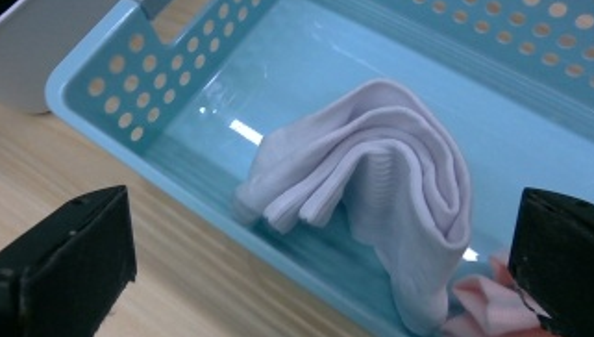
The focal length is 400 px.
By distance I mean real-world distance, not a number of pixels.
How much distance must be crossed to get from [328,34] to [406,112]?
140 millimetres

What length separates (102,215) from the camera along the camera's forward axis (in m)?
0.07

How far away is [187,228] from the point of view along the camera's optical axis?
23.4cm

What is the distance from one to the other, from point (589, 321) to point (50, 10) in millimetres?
259

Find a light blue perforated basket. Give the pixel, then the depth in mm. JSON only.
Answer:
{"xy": [108, 73], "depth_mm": 193}

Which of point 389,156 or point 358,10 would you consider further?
point 358,10

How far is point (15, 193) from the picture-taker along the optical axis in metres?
0.24

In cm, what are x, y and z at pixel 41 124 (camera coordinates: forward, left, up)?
(26.1, 16.9, 2.9)

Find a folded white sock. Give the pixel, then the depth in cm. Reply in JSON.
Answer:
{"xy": [376, 167], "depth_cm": 17.2}

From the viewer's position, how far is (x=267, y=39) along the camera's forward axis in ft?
0.92

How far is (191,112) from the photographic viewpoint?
260mm

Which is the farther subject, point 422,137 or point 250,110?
point 250,110

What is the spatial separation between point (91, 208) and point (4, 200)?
8.72 inches

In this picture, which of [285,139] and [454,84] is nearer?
[285,139]

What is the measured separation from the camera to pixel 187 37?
23.0 centimetres

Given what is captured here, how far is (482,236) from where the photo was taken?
22.9 cm

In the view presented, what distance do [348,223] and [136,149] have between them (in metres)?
0.13

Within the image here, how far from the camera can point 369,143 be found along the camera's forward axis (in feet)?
0.55

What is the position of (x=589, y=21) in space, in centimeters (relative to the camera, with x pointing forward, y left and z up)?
(21.8, -15.5, 7.8)
